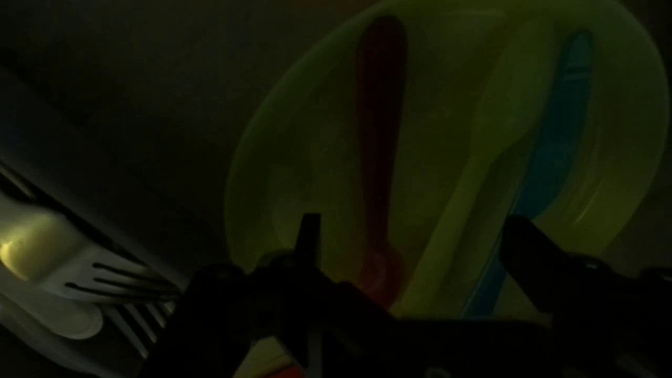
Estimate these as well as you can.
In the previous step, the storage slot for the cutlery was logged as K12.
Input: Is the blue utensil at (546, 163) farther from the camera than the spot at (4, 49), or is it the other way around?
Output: blue utensil at (546, 163)
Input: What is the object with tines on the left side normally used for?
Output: Picking up food
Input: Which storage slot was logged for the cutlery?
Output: The cutlery's storage slot was logged as K12.
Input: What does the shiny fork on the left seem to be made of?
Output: It seems to be made of metal.
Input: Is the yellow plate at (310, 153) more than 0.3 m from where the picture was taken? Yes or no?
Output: No
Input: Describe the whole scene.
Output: In a dimly lit view, a round yellowish dish holds a red utensil, a yellow utensil and a blue utensil. Shiny forks and other cutlery lie at the left, and dark gripper fingers reach in from the bottom.
